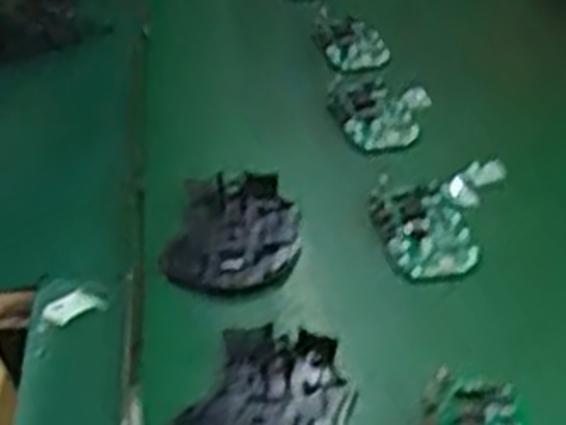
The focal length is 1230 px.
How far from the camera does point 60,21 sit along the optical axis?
85.6 centimetres

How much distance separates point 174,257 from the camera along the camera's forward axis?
657 millimetres

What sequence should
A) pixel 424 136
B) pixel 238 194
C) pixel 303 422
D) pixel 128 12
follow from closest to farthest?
1. pixel 303 422
2. pixel 238 194
3. pixel 424 136
4. pixel 128 12

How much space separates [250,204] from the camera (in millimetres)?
688

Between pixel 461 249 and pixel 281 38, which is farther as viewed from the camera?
pixel 281 38

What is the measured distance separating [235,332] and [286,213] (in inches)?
4.28

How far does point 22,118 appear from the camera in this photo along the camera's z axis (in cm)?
87.2

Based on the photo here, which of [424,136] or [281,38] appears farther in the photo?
[281,38]

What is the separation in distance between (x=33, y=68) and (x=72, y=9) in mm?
51

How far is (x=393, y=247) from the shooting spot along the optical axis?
2.147ft

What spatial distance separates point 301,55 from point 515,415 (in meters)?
0.415

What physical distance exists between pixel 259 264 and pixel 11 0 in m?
0.293

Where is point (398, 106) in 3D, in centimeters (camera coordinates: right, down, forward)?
(7.2, -6.7, 78.5)

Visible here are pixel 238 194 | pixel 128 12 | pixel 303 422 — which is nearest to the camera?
pixel 303 422

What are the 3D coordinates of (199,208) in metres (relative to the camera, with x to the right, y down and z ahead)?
(-0.047, -0.002, 0.692)

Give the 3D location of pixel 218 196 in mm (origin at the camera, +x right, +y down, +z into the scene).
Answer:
(-37, -9, 696)

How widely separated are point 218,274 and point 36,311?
0.098 m

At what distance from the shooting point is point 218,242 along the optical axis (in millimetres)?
666

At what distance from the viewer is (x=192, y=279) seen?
0.640m

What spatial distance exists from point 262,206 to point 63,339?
148 mm

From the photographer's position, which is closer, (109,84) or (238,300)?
(238,300)

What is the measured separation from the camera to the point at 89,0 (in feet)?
2.855

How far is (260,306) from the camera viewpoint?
624mm
